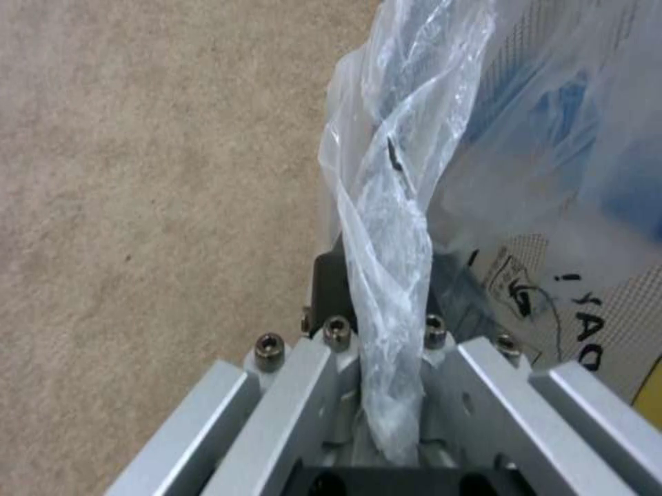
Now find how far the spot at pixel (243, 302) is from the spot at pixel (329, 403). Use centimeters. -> About 29.0 cm
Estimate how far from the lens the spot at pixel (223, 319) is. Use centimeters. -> About 35.8 cm
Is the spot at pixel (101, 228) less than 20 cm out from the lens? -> No
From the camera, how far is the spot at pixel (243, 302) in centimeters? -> About 36.3 cm
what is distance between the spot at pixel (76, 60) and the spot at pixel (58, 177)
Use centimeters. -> About 16.0 cm
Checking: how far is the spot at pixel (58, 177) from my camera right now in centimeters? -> About 42.7 cm
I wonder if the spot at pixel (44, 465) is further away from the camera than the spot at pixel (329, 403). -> Yes
